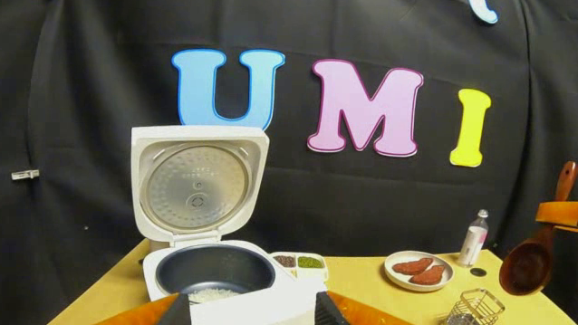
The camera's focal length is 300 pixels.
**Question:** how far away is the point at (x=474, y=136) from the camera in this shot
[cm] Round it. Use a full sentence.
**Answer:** Seen from the camera, the point at (x=474, y=136) lies at a depth of 83 cm.

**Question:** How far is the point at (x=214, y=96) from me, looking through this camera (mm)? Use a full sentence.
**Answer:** The range from the camera to the point at (x=214, y=96) is 762 mm.

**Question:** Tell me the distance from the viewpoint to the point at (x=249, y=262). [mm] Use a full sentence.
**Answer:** The z-distance from the camera to the point at (x=249, y=262) is 509 mm.

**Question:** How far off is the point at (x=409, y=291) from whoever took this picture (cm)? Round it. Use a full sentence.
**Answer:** Seen from the camera, the point at (x=409, y=291) lies at a depth of 61 cm.

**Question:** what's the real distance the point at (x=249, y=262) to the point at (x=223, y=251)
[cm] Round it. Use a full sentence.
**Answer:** Taking depth into account, the point at (x=249, y=262) and the point at (x=223, y=251) are 6 cm apart.

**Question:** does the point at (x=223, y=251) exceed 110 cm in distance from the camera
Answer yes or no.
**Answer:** No.

